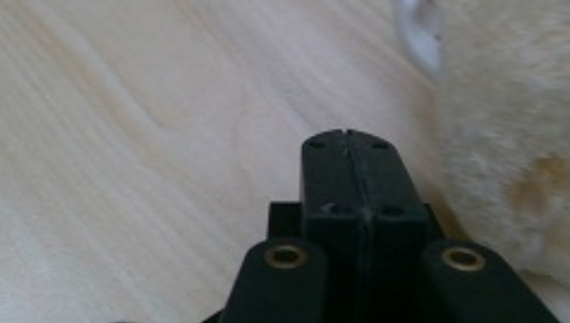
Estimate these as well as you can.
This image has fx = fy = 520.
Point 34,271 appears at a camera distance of thirteen centimetres.
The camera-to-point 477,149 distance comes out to nine centimetres.
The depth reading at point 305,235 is eight centimetres.
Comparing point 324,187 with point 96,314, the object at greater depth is point 96,314.
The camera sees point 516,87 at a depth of eight centimetres.
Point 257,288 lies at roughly seven centimetres from the camera.
